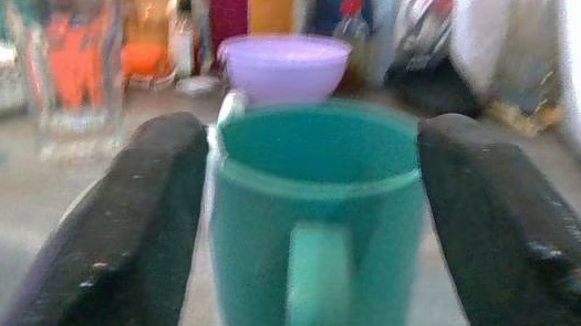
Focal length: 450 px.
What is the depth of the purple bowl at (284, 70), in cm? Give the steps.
Physical span ≈ 12.1 cm
Edges: (227, 70), (344, 70)
Apparent span = 344 - 227 = 117 px
Distance from the camera = focal length · physical span / apparent span = 450 · 12.1 / 117 = 46.5 cm
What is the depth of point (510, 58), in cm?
50.5
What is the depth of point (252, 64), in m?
0.433
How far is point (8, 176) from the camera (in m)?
0.317
